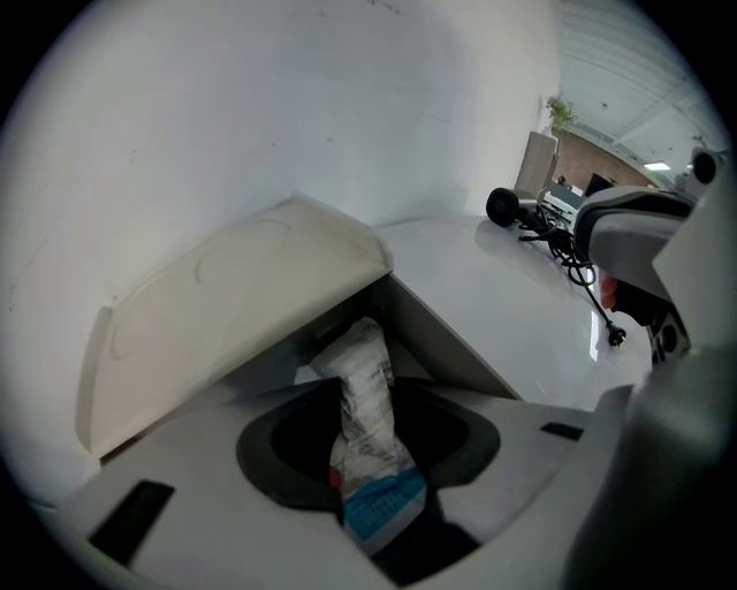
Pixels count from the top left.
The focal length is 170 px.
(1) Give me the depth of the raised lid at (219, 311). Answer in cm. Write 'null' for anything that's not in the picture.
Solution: 7.9 cm
